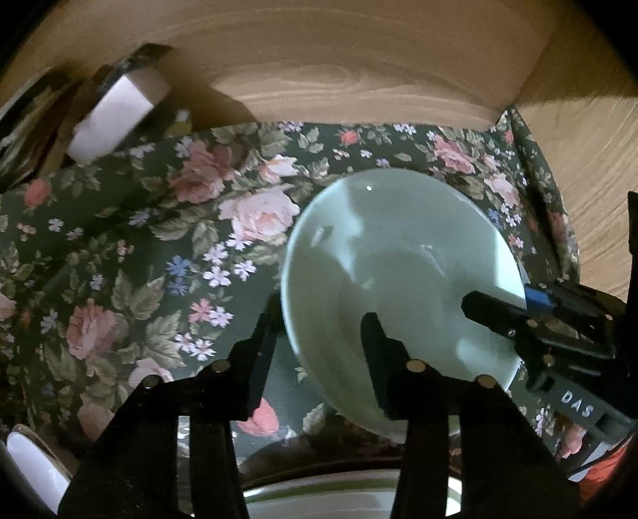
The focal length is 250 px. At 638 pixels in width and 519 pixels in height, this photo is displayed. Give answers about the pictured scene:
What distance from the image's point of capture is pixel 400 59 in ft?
0.563

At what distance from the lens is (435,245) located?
0.155 m

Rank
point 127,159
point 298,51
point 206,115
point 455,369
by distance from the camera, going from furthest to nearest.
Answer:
1. point 206,115
2. point 298,51
3. point 455,369
4. point 127,159

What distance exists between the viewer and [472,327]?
13.2cm

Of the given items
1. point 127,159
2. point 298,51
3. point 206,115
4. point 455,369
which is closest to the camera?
point 127,159

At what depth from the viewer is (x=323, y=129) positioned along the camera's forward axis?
0.220 meters

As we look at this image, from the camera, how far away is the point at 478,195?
209 mm

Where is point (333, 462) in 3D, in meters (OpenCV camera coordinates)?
(0.008, 0.112, 0.099)

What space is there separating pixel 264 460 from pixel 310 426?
34mm

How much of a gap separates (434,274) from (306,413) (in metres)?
0.120

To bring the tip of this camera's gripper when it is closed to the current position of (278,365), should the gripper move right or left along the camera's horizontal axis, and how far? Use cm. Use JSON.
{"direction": "left", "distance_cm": 2.2}

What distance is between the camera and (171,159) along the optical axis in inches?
5.04

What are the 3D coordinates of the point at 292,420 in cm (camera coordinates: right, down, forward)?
(-1.4, 8.8, 11.1)

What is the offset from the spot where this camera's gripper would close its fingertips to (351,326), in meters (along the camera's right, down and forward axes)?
(0.020, 0.005, 0.007)

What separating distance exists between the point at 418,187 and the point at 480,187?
14.5 centimetres

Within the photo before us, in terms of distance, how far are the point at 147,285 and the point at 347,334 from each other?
0.132 meters

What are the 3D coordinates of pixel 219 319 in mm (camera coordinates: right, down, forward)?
(-58, 37, 132)

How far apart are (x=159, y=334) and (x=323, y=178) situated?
0.551 feet

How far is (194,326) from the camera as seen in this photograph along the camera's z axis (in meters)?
0.128

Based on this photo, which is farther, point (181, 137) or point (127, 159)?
point (181, 137)

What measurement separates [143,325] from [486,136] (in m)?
0.454

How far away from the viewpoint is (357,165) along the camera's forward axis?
0.207 meters

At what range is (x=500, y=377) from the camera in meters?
0.099

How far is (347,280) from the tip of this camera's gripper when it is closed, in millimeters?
31

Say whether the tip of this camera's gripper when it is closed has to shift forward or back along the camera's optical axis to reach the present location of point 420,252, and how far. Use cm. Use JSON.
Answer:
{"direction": "forward", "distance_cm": 2.8}

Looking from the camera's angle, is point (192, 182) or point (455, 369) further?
point (192, 182)

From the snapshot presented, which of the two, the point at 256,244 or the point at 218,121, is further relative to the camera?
the point at 218,121
